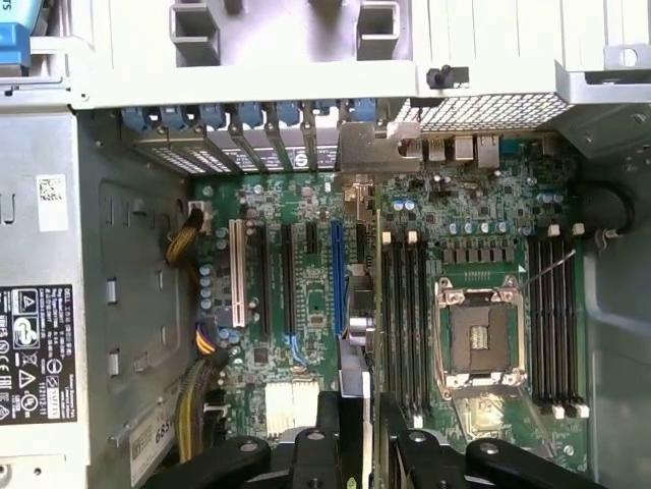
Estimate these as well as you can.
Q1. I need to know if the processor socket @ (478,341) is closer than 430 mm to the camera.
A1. Yep.

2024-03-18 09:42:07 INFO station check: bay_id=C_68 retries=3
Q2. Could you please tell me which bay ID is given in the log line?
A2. C_68

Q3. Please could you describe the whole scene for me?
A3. The photo looks into an open computer case with a large circuit board inside. Long slots, a square socket and bundles of cables can be seen, with metal panels around them. Black gripper parts reach in from the bottom edge.

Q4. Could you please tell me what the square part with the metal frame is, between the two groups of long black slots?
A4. A processor socket

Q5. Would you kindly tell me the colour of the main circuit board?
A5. The main circuit board is green.

